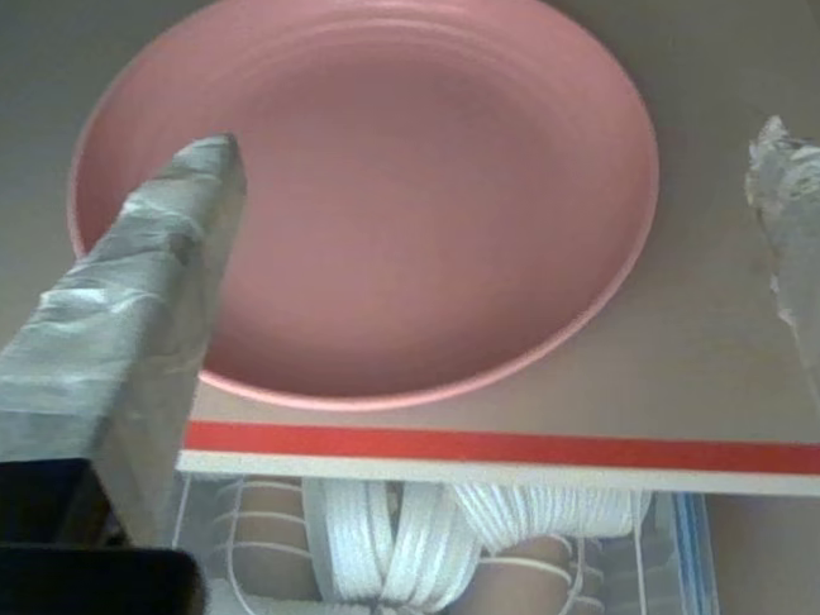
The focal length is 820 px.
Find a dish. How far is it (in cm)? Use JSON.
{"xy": [371, 171], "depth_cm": 31.7}
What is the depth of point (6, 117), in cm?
34.5
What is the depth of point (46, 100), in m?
0.350
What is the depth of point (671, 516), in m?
0.446
